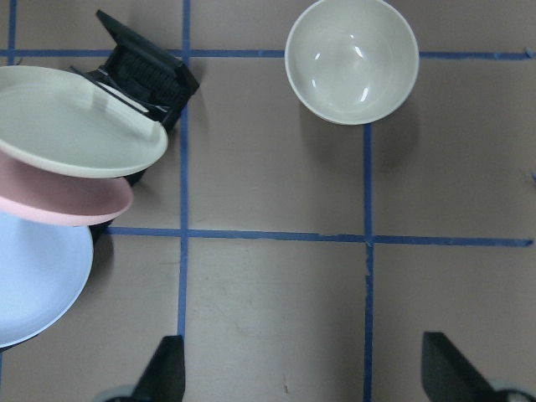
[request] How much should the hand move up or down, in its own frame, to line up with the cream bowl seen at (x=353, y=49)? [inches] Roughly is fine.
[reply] Up 8 inches.
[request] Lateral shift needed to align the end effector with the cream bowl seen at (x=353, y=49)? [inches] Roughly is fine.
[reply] Right 4 inches.
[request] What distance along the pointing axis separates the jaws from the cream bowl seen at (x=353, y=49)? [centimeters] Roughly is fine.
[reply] 36 centimeters.
